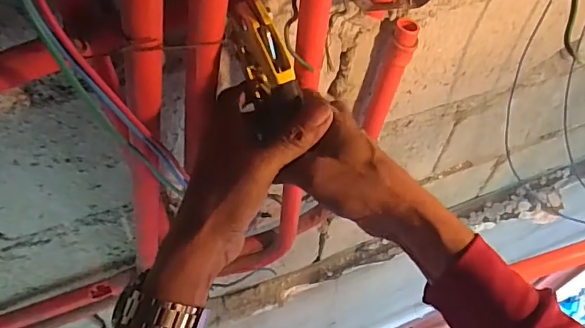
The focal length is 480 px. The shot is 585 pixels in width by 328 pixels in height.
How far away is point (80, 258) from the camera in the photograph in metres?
0.69

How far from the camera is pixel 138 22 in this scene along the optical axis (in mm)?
311

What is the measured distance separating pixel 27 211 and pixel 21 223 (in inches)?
0.98

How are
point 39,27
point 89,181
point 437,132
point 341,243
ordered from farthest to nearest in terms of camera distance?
point 341,243 > point 437,132 > point 89,181 > point 39,27

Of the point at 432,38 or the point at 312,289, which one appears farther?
the point at 312,289

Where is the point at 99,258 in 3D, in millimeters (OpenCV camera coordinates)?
(-264, 130, 706)

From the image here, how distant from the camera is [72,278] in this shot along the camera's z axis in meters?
0.73

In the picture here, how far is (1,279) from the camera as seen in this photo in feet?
2.18

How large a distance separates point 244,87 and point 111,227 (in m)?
0.33

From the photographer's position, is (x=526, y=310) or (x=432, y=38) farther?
(x=432, y=38)

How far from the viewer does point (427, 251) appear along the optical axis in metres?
0.34

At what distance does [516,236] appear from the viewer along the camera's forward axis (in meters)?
1.55

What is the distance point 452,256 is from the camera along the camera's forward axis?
32.3cm

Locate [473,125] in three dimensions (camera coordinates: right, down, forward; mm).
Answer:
(313, -67, 808)

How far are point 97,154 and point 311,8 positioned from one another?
0.29 m

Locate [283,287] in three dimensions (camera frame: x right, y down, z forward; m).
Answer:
(-0.016, 0.258, 1.030)

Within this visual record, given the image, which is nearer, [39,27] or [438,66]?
[39,27]

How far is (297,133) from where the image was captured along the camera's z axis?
34.4 cm

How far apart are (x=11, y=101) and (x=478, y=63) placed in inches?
21.79

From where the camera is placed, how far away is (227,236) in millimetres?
344

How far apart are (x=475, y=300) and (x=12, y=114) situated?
41.3 centimetres

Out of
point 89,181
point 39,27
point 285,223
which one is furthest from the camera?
point 285,223

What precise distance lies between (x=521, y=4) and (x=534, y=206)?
2.305ft
